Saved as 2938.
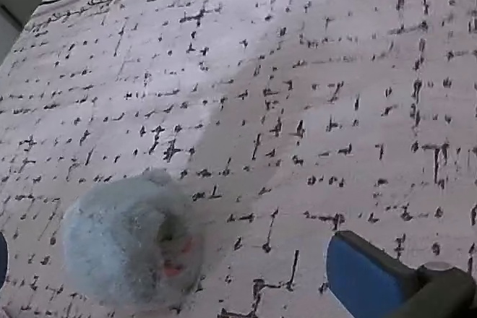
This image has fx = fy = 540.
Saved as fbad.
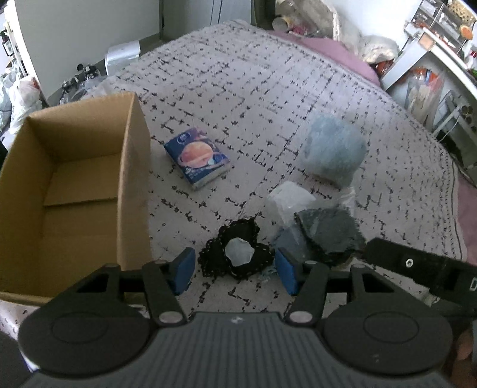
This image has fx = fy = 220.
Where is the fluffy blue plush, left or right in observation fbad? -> right
